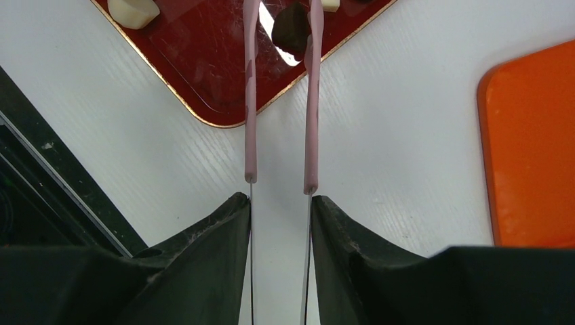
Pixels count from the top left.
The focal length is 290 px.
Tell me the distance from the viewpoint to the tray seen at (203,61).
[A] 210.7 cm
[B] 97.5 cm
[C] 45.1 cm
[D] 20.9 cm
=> [D] 20.9 cm
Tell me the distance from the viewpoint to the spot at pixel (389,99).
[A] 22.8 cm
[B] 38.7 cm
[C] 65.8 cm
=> [A] 22.8 cm
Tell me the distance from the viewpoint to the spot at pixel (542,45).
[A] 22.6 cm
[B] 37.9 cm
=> [A] 22.6 cm
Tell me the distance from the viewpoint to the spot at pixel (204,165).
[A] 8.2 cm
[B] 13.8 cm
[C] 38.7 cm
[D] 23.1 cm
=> [D] 23.1 cm
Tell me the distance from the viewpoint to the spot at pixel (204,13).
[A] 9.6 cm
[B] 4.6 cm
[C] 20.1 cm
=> [C] 20.1 cm
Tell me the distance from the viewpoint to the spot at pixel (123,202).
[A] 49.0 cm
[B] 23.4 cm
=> [B] 23.4 cm
